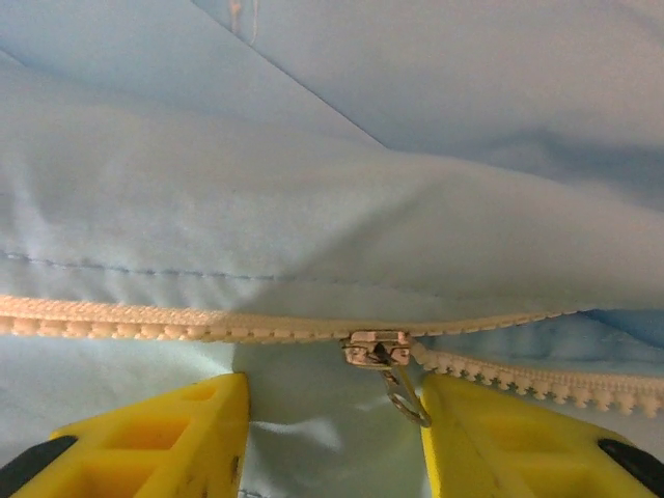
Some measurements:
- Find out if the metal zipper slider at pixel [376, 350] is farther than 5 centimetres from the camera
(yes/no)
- Yes.
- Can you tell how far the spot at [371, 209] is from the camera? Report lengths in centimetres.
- I'd estimate 8.0 centimetres.
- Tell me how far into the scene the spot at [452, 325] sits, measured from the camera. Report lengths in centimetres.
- Close to 8.3 centimetres.
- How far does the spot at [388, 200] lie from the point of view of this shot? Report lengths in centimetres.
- Somewhere near 8.0 centimetres.
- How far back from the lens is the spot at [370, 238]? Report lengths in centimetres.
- The camera is 8.1 centimetres from the spot at [370, 238].
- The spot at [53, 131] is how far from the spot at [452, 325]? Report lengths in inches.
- About 3.6 inches.
